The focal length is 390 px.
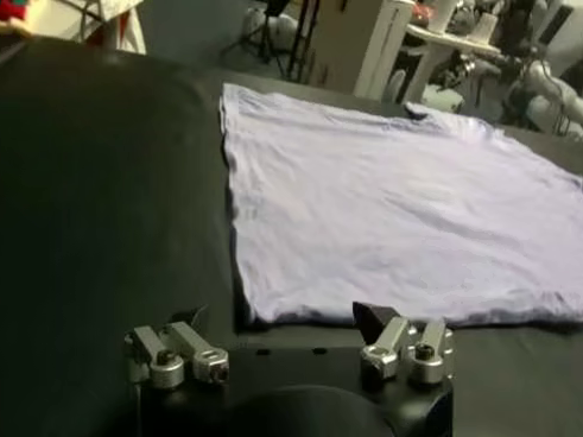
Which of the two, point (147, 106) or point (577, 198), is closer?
point (147, 106)

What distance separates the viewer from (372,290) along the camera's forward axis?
32.2 cm

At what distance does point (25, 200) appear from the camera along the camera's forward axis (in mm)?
304

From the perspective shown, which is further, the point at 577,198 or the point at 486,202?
the point at 577,198

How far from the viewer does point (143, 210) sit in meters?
0.330

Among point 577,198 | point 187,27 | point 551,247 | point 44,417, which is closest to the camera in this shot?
point 44,417

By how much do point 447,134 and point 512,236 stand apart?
0.246 meters

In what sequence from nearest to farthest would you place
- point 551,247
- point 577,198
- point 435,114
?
point 551,247
point 577,198
point 435,114

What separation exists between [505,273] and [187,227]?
304 mm

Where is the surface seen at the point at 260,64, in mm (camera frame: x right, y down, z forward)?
(-266, -1298, 3285)

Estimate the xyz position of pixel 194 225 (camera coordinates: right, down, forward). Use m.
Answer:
(-0.085, 0.006, 0.333)

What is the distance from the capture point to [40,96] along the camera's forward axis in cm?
43.4

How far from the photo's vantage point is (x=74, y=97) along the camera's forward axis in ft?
1.474

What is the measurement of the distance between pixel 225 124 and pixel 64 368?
34.4 centimetres

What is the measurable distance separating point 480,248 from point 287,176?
0.211 m

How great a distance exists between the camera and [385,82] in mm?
1409

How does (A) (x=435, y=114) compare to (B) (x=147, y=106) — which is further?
(A) (x=435, y=114)

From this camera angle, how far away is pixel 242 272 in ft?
0.992

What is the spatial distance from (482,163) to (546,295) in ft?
0.852

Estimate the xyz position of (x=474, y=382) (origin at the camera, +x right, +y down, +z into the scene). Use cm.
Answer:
(13.0, 11.7, 28.3)

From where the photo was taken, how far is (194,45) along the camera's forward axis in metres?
3.285

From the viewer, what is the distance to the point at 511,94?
7.144 ft

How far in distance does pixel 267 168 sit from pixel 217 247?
0.138m
